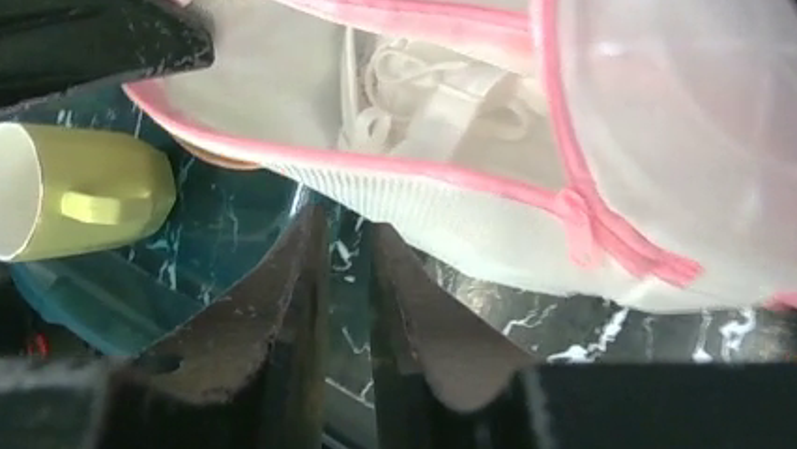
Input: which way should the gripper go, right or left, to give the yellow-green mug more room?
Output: right
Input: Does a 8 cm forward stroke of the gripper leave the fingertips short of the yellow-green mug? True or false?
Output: true
